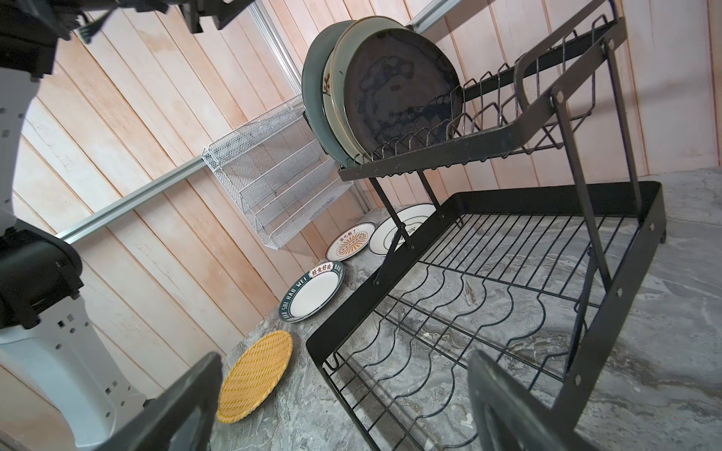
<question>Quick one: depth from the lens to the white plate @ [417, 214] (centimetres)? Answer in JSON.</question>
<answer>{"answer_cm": 68.1}</answer>
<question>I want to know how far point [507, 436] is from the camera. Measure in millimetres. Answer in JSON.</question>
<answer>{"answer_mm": 73}</answer>
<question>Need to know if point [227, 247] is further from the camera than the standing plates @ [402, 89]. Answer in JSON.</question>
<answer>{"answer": true}</answer>
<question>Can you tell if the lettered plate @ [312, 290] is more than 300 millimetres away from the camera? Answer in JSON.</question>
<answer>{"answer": true}</answer>
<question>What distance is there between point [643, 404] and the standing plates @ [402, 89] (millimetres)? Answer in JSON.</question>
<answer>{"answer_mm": 391}</answer>
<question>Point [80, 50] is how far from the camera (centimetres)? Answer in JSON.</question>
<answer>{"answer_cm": 59.3}</answer>
